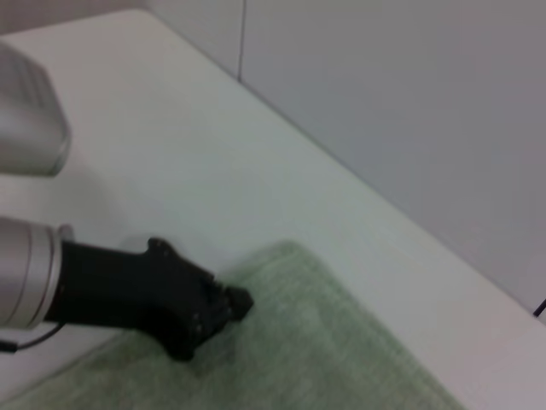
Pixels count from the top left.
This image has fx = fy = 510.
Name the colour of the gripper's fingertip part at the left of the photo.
Black
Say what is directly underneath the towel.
A white tabletop
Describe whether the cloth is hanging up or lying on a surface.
The cloth is lying on a flat surface.
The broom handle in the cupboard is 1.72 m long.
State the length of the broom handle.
1.72 m
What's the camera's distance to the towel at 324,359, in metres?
0.356 meters
